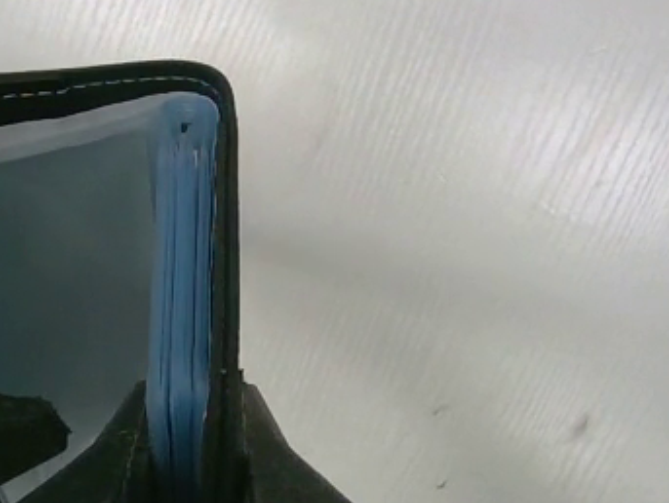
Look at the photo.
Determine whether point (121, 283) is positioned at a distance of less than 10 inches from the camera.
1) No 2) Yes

2

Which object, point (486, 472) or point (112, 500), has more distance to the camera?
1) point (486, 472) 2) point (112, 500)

1

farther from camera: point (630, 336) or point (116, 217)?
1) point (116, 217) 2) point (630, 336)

2

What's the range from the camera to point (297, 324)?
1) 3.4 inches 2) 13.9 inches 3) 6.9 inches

2

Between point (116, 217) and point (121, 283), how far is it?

0.6 inches

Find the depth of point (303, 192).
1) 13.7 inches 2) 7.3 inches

1

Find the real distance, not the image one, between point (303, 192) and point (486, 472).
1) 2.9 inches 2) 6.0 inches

2

